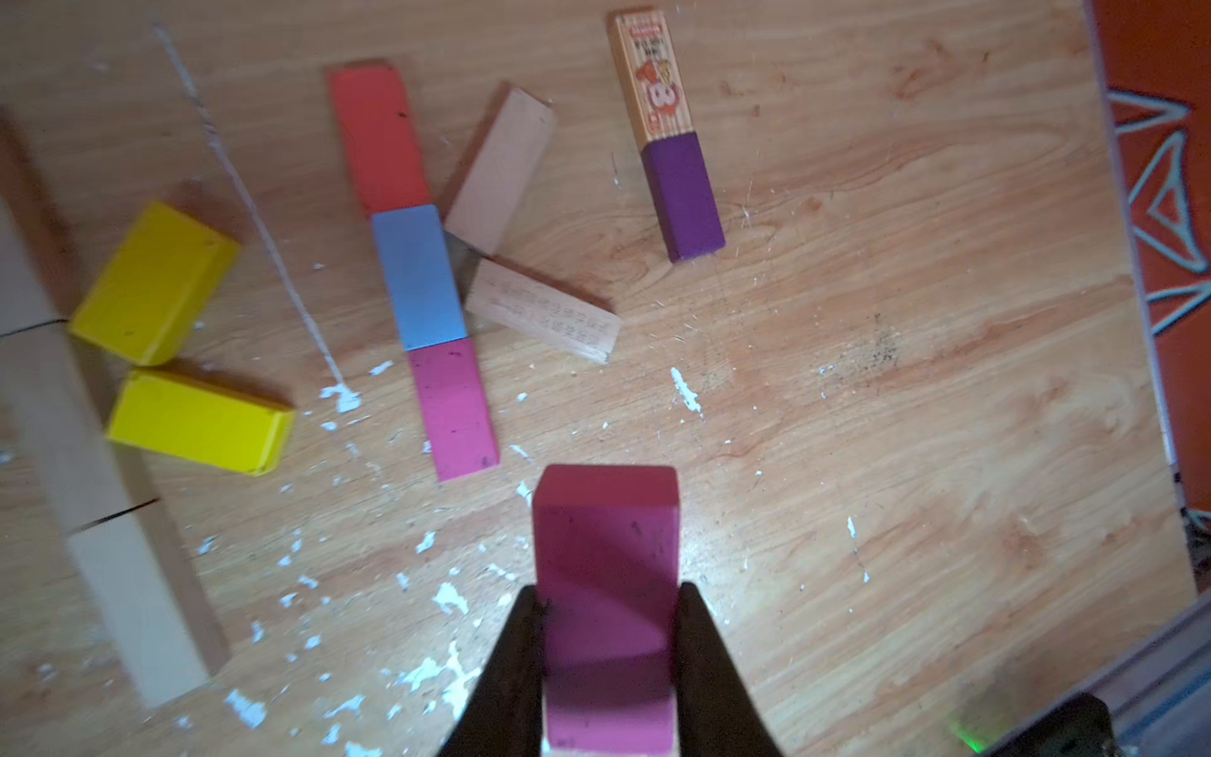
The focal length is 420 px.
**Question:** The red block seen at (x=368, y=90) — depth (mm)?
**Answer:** ~193 millimeters

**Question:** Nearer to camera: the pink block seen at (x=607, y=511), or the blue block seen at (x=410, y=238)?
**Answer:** the pink block

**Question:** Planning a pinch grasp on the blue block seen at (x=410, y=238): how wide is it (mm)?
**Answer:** ~29 millimeters

